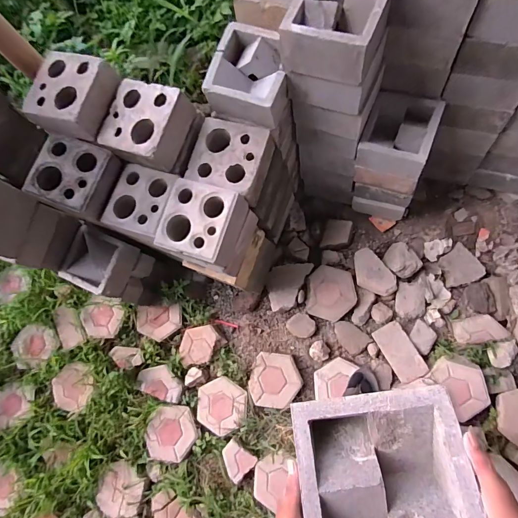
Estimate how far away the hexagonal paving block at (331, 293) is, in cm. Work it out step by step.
Endpoints: (331, 266), (331, 322)
Actual size: about 21.6 cm
Size in the image = 322 - 266 = 56 px
Focal length: about 330 px
Depth = focal length * actual size / size in the image = 330 * 21.6 / 56 = 127.3 cm
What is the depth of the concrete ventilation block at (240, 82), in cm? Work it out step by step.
Endpoints: (261, 28), (235, 120)
Actual size: about 25.7 cm
Size in the image = sqrt((261 - 235)^2 + (120 - 28)^2) = 96 px
Depth = focal length * actual size / size in the image = 330 * 25.7 / 96 = 88.3 cm
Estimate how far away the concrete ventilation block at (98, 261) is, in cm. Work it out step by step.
Endpoints: (70, 249), (129, 278)
Actual size: about 24.0 cm
Size in the image = sqrt((129 - 70)^2 + (278 - 249)^2) = 66 px
Depth = focal length * actual size / size in the image = 330 * 24.0 / 66 = 120.0 cm
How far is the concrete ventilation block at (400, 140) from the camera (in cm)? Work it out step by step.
Endpoints: (410, 96), (386, 174)
Actual size: about 25.0 cm
Size in the image = sqrt((410 - 386)^2 + (174 - 96)^2) = 82 px
Depth = focal length * actual size / size in the image = 330 * 25.0 / 82 = 100.6 cm
